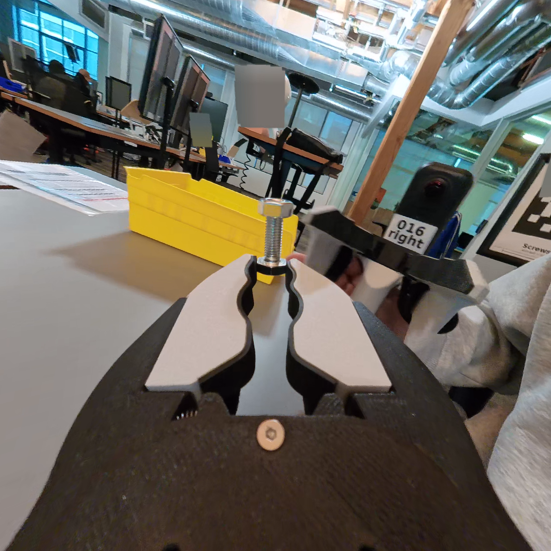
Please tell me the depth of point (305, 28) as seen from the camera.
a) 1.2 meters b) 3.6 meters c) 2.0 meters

b) 3.6 meters

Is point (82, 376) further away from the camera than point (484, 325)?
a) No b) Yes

a) No

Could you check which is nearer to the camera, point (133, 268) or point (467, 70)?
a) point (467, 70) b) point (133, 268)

b) point (133, 268)

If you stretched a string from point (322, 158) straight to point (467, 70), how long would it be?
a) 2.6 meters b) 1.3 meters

a) 2.6 meters

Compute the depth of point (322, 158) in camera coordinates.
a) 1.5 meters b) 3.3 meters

a) 1.5 meters

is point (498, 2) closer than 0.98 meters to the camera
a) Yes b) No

b) No

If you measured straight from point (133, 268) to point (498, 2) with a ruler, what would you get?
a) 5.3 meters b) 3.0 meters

b) 3.0 meters

